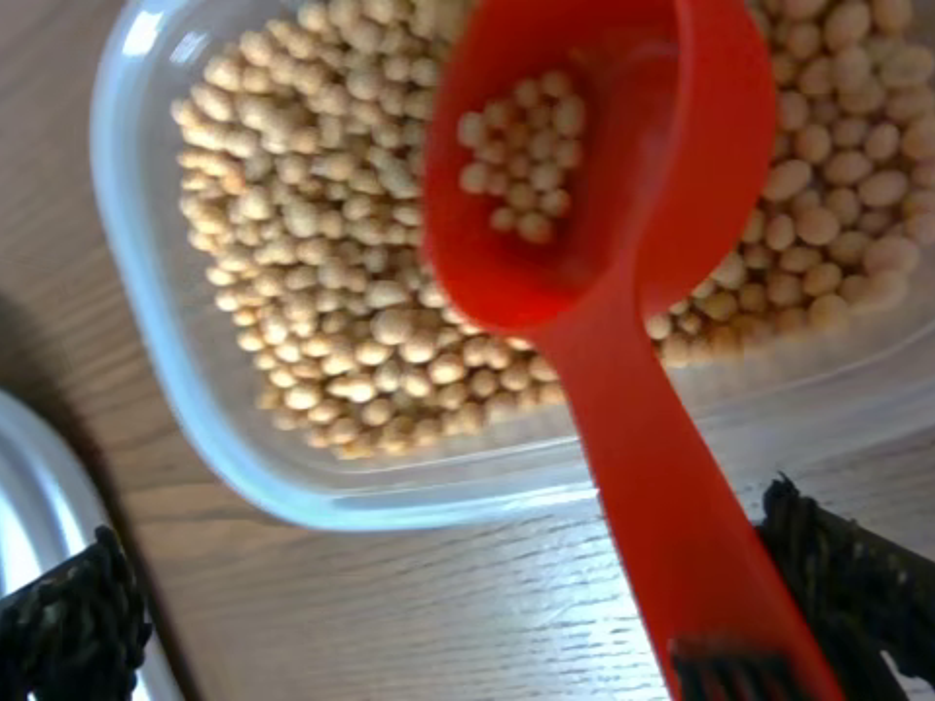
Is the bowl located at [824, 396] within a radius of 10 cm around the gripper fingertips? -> yes
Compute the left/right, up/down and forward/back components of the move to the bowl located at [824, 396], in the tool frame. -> 5.9 cm to the right, 2.6 cm up, 1.0 cm forward
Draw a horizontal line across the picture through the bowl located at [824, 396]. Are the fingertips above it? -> no
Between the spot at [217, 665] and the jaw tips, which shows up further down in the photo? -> the spot at [217, 665]
